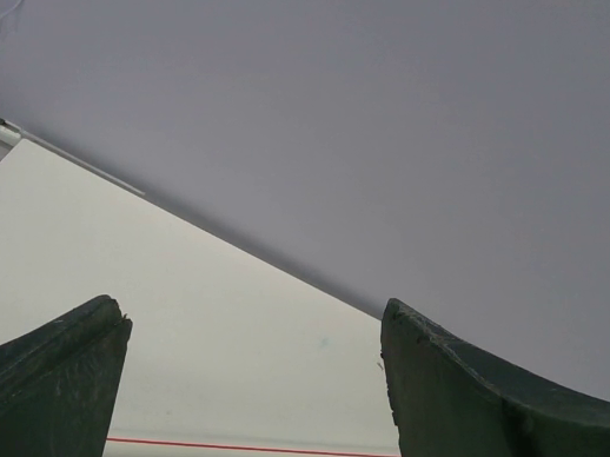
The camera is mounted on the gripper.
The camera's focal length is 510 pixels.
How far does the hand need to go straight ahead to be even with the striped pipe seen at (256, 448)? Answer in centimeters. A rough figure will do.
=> 9 centimetres
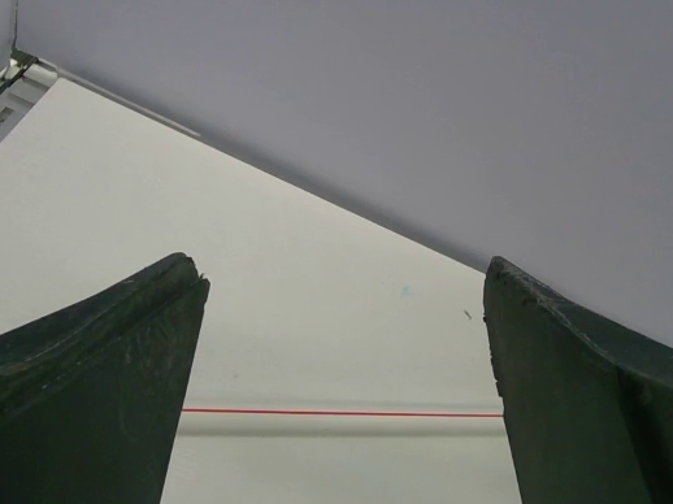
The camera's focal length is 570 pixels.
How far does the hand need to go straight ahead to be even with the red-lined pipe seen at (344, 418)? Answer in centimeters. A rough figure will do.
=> 9 centimetres
